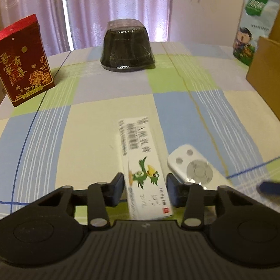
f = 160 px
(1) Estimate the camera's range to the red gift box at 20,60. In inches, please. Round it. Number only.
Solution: 8
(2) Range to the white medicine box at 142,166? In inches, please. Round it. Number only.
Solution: 6
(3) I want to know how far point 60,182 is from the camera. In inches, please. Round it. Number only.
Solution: 7
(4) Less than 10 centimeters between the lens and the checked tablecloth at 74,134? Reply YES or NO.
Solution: NO.
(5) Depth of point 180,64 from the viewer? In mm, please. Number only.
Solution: 347
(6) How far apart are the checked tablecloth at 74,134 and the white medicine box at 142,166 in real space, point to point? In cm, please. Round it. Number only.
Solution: 13
